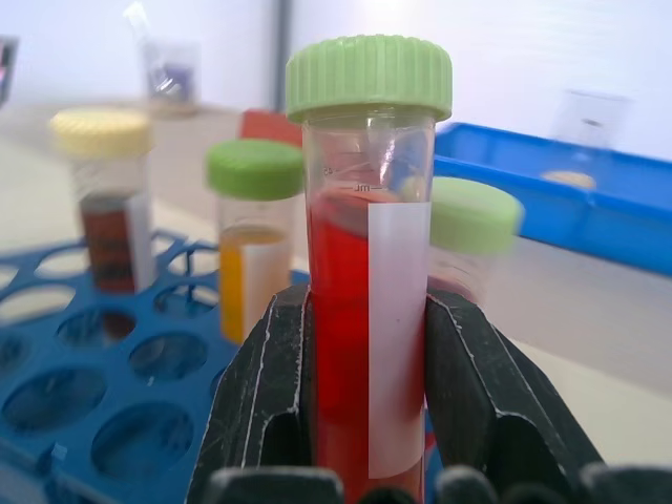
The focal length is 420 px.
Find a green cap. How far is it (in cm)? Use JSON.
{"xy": [362, 68], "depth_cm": 6.8}
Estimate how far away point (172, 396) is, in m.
0.134
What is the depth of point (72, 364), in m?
0.143
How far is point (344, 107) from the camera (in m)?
0.071
